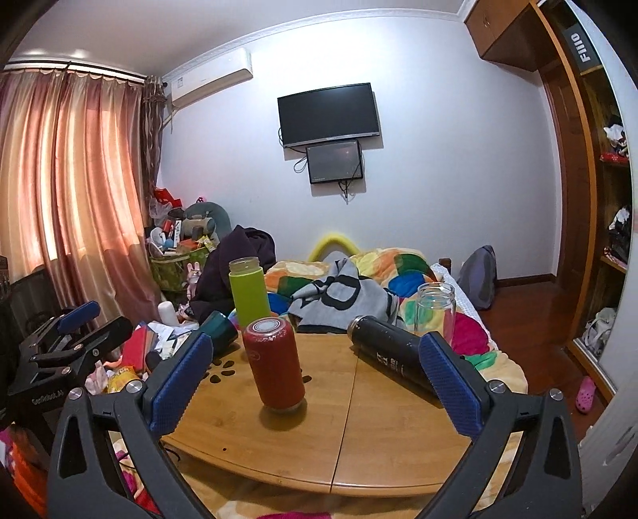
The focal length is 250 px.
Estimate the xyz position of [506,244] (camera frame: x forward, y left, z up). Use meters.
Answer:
(1.629, -1.657, 0.181)

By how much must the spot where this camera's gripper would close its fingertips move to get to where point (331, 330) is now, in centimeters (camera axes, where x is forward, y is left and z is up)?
(46.7, -4.5, -12.5)

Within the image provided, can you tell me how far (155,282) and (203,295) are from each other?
1034mm

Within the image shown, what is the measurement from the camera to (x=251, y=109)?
1.755 meters

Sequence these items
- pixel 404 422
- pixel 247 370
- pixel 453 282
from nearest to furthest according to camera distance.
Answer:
pixel 404 422
pixel 247 370
pixel 453 282

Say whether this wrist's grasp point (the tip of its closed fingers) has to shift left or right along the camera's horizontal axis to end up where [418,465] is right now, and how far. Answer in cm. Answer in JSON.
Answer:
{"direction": "right", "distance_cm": 11.0}

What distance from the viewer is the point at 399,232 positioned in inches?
72.13

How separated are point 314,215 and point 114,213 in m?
1.654

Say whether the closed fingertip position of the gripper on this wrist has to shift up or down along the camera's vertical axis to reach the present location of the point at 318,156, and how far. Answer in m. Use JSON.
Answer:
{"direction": "up", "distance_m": 0.848}

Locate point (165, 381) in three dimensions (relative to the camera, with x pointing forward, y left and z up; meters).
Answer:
(0.072, 0.055, -0.043)

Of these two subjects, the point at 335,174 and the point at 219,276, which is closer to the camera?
the point at 219,276

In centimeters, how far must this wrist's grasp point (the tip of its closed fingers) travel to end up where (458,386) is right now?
7.8

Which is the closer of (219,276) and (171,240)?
(219,276)

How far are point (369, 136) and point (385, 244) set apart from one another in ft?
2.785

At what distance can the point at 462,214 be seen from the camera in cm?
166.5

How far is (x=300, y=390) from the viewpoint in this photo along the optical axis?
0.932ft

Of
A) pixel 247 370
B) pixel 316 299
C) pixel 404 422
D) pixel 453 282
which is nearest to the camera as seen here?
pixel 404 422

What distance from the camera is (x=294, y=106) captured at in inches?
63.99

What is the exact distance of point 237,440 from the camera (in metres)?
0.241

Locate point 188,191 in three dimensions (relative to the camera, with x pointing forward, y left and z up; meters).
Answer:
(2.094, 1.205, 0.717)

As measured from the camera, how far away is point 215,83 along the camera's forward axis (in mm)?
1627

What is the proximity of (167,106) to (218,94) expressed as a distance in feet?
2.196

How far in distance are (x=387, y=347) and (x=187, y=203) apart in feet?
7.714

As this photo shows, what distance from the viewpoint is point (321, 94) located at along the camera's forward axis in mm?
1555

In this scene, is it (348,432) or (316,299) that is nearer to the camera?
(348,432)

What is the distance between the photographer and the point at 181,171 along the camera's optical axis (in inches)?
80.71

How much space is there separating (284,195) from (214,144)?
84.6 cm
